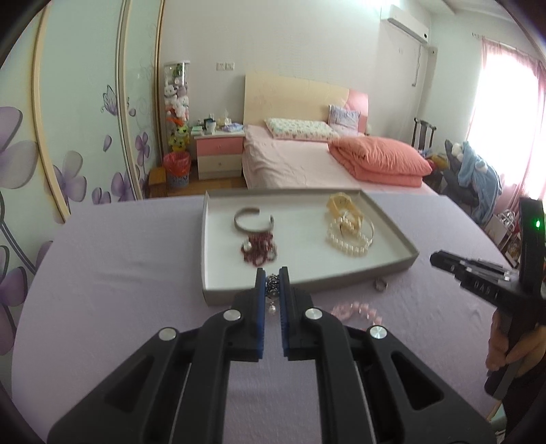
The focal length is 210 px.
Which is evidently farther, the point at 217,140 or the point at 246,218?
the point at 217,140

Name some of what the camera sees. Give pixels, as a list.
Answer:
- pink bead bracelet (357, 309)

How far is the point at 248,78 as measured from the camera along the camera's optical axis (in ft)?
5.588

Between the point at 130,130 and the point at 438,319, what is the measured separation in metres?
1.723

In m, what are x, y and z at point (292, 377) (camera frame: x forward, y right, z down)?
(0.171, 0.021, 0.157)

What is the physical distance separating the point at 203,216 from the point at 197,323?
16.6cm

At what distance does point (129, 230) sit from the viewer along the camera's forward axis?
12.17 inches

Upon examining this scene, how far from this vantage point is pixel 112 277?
0.231m

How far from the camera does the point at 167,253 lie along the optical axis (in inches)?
11.18

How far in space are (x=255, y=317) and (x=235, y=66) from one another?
89.03 inches

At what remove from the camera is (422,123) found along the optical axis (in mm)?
1972

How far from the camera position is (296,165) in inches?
52.93

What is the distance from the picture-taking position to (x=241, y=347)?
0.063m

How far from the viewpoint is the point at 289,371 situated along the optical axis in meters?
0.176

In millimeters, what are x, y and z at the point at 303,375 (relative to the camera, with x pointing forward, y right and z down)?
(173, 33, 157)

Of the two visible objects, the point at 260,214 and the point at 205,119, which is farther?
the point at 205,119

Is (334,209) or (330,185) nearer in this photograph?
(334,209)

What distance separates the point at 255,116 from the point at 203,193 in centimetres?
95.3
